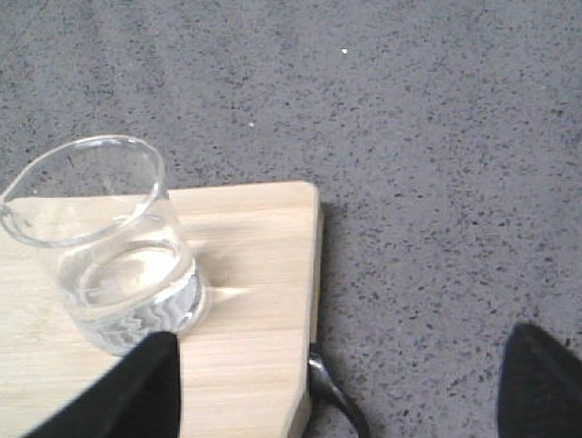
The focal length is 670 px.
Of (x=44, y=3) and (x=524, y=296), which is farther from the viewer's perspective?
(x=44, y=3)

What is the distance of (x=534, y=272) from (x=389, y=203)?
0.070 meters

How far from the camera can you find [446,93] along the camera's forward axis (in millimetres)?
345

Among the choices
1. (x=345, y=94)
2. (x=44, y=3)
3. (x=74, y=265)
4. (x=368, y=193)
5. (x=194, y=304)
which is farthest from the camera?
(x=44, y=3)

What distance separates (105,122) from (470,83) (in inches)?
7.90

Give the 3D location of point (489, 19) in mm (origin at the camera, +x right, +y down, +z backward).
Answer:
(120, -121, -393)

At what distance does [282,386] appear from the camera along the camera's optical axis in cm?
21.3

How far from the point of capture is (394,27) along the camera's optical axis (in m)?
0.403

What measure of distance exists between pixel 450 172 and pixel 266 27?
186 millimetres

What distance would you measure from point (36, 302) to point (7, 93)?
205mm

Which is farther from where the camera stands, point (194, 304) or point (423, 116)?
point (423, 116)

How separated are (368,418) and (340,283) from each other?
6.0 centimetres

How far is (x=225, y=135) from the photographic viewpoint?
1.147ft

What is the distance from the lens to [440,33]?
15.39 inches

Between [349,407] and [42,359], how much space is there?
0.351ft

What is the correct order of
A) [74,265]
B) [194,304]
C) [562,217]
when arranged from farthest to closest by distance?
1. [562,217]
2. [194,304]
3. [74,265]

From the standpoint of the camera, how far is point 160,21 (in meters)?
0.458

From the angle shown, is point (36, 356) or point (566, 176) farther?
point (566, 176)

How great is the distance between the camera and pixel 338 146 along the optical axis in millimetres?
327

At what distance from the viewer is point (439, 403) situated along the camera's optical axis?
0.220 meters

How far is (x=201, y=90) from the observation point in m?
0.386

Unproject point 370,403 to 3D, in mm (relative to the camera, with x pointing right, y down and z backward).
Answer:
(27, 61, -224)

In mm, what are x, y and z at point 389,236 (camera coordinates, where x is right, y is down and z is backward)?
(41, 7, -278)
